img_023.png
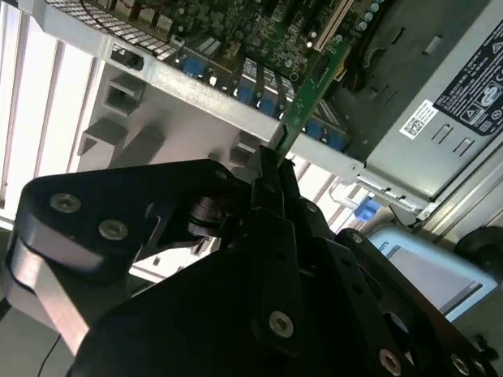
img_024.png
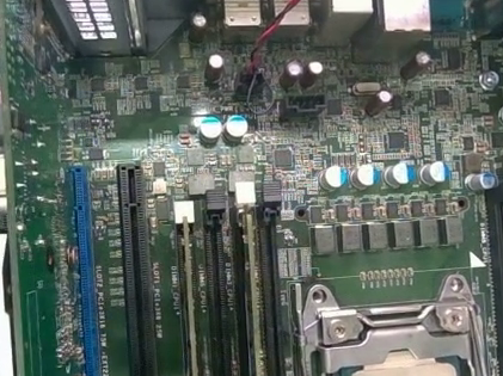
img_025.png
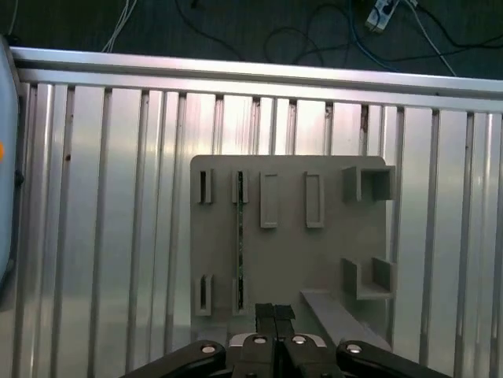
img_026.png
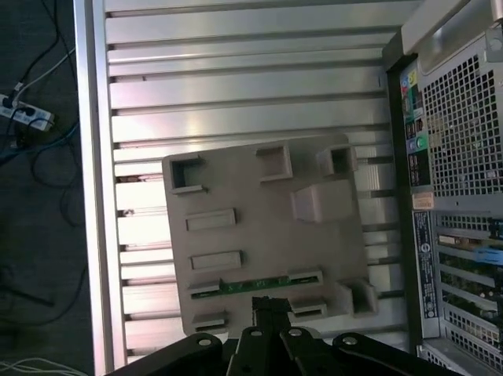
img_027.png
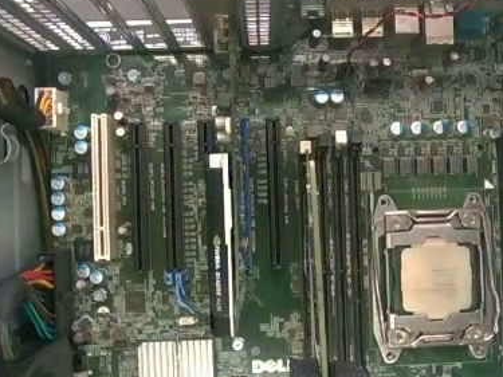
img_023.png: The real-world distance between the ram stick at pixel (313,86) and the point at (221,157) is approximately 26.1cm.
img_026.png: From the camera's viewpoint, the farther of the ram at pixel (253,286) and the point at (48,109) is the point at (48,109).
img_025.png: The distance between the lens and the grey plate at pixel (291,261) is 32.7cm.
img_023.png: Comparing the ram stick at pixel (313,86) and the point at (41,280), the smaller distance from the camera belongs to the point at (41,280).
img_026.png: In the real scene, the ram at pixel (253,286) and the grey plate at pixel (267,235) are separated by 5.7cm, point to point.
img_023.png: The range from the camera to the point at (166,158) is 41.0cm.
